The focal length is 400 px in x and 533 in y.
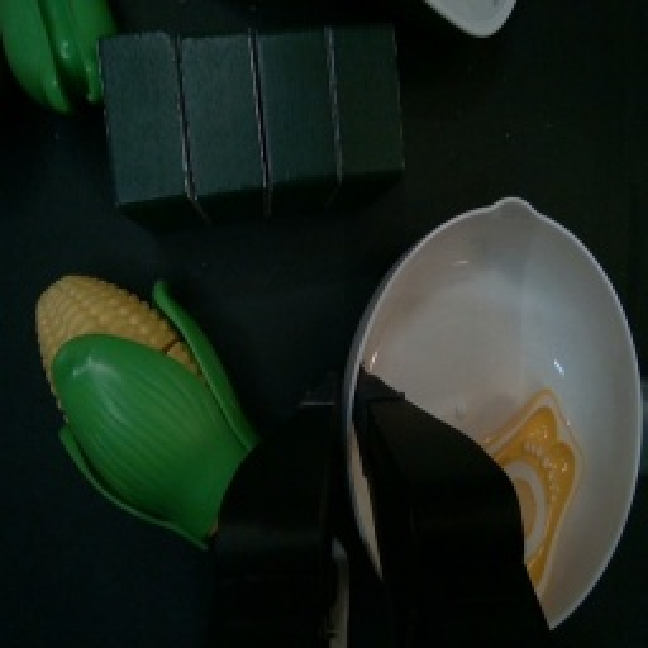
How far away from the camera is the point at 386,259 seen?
15.9cm

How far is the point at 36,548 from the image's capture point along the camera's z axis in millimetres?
143

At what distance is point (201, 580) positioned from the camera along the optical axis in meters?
0.153

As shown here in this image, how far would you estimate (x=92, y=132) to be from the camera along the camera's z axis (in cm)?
14.1

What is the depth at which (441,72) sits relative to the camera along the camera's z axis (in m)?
0.161

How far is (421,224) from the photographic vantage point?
0.529ft

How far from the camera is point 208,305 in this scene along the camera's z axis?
0.149 meters
